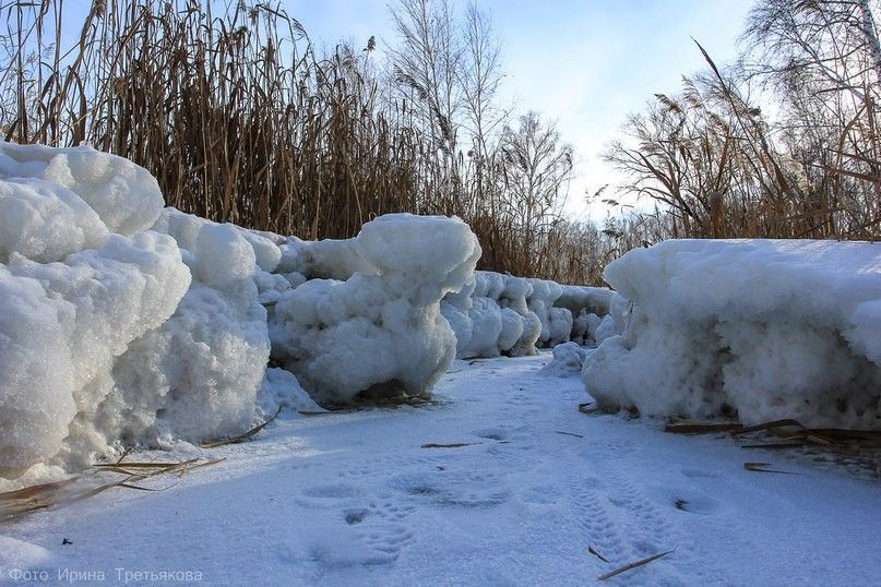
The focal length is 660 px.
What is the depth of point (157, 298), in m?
1.36
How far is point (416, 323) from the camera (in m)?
2.17
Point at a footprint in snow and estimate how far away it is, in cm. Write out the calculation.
Location: (453, 488)
Edges: (390, 482), (511, 492)
Span in the image = √((511 - 390)² + (492 - 482)²) = 121 px
Actual span ≈ 23.7 cm
Distance = focal length × actual span / span in the image = 660 × 23.7 / 121 = 129.3 cm
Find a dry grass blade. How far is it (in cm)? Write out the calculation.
Location: (702, 428)
Edges: (664, 429), (742, 427)
Span in the image = √((742 - 664)² + (429 - 427)²) = 78 px
Actual span ≈ 19.9 cm
Distance = focal length × actual span / span in the image = 660 × 19.9 / 78 = 168.4 cm
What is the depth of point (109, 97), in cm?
252.9
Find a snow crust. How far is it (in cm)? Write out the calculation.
Location: (372, 308)
Edges: (296, 373), (468, 229)
Span in the image = √((468 - 296)² + (373 - 229)²) = 224 px
Actual span ≈ 72.7 cm
Distance = focal length × actual span / span in the image = 660 × 72.7 / 224 = 214.2 cm
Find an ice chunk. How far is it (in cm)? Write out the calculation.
Location: (197, 347)
Edges: (155, 441), (240, 229)
Span in the image = √((240 - 155)² + (441 - 229)²) = 228 px
Actual span ≈ 55.7 cm
Distance = focal length × actual span / span in the image = 660 × 55.7 / 228 = 161.2 cm
